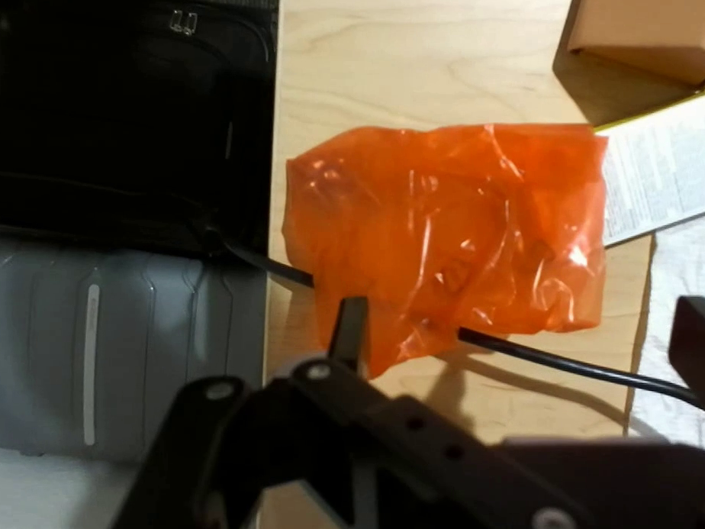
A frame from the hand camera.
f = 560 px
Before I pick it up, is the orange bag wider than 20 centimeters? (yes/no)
No.
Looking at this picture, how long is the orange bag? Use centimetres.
About 14.8 centimeters, I think.
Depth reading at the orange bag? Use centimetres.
Somewhere near 23.2 centimeters.
